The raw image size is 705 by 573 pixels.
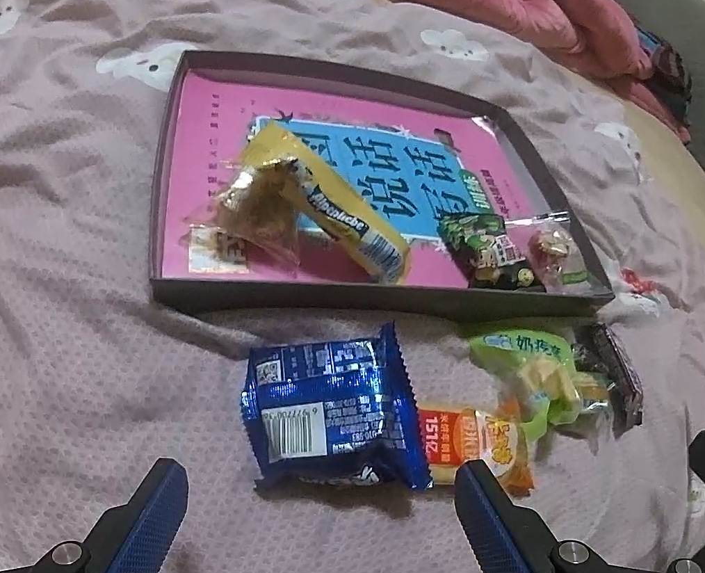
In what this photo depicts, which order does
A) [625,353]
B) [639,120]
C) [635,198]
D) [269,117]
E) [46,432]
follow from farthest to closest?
[639,120] → [635,198] → [269,117] → [625,353] → [46,432]

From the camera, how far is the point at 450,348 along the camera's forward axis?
235 millimetres

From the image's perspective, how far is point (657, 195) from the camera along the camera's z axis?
1.661ft

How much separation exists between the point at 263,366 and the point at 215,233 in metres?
0.088

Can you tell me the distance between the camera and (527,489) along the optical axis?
0.634 feet

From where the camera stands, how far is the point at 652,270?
0.386 m

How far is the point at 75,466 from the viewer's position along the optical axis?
0.132 meters

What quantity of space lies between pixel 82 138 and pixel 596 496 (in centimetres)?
39.3

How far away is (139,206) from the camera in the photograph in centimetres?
22.1

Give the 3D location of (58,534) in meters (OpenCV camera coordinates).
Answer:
(-0.114, 0.092, 0.116)

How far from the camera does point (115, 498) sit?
13.3 centimetres

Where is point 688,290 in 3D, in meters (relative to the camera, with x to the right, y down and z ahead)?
(0.409, -0.014, 0.405)

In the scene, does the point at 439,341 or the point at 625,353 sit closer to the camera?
the point at 439,341

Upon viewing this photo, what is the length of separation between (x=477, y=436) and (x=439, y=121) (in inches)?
11.62

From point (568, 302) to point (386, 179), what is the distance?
150mm

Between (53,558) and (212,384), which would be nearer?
(53,558)

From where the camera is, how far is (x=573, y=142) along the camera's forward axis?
440 mm

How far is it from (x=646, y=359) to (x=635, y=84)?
1278mm

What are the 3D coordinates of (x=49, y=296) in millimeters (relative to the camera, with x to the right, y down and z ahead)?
(-137, 0, 160)

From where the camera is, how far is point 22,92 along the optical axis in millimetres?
239

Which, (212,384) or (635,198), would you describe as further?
(635,198)

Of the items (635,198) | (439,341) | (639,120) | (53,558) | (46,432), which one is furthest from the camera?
(639,120)

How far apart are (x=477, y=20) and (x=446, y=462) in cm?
84.0
